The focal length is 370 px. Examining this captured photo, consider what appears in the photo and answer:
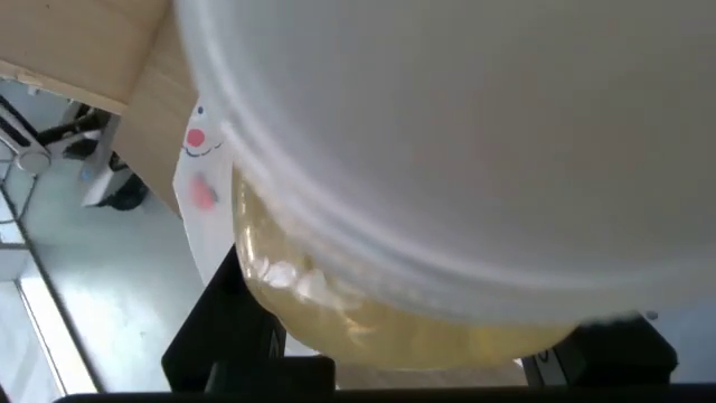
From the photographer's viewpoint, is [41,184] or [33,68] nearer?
[33,68]

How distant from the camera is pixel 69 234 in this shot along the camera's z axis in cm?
203.5

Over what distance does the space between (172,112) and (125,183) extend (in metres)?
1.416

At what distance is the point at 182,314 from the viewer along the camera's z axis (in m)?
1.488

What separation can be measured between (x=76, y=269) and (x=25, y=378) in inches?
25.07

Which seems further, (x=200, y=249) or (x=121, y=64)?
(x=121, y=64)

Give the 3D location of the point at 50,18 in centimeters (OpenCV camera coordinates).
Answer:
(-36.6, -21.6, 43.3)

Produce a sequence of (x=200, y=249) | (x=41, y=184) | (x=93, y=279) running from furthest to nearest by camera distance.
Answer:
(x=41, y=184) > (x=93, y=279) > (x=200, y=249)

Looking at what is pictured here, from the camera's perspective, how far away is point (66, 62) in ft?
1.530

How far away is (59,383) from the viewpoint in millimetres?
1794

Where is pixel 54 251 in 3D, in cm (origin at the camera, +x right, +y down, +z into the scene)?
(-175.1, 30.1, 208.8)

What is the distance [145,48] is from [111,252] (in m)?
1.665

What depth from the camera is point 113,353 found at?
1662 mm

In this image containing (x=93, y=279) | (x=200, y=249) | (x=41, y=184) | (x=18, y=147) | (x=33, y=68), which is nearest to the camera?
(x=200, y=249)

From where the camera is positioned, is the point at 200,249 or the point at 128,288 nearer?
the point at 200,249

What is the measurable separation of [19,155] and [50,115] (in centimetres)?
52.3

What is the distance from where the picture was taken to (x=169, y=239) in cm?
160.0

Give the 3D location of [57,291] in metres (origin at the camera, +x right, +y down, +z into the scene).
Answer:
(-1.655, 0.510, 1.995)

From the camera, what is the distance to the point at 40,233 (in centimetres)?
221.1

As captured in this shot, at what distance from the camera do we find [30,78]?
1.487 feet

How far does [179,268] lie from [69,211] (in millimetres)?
1078

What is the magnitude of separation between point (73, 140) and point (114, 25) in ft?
4.679

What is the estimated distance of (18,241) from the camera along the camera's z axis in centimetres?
224.7
